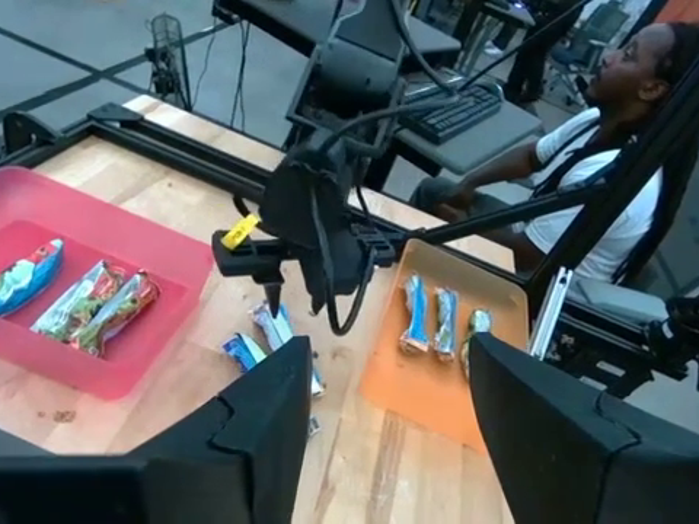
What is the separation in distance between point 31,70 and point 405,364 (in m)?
2.75

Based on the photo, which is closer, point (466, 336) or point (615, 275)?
point (466, 336)

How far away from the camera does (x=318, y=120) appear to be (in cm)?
37.3

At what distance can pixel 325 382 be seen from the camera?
524 mm

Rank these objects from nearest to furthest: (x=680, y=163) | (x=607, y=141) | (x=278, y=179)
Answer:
(x=278, y=179), (x=680, y=163), (x=607, y=141)

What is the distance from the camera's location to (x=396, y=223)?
0.82 m

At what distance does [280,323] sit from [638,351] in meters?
0.59

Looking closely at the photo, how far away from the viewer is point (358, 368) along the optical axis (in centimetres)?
55.5

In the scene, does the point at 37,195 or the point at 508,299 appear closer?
the point at 37,195

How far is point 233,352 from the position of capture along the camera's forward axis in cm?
49.3

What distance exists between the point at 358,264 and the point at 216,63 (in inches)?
125.95

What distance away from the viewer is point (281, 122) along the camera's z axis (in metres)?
2.85

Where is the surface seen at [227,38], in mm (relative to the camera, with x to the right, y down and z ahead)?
(-927, -1701, 3574)

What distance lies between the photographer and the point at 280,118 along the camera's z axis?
287.6 centimetres

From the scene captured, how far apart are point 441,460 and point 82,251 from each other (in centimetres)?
46.7

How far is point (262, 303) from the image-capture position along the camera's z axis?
0.57 metres

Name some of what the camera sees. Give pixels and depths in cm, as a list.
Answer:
- person [631,88]: 109.3 cm

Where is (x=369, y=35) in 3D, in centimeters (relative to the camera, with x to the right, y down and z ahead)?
(1.6, -18.3, 38.1)
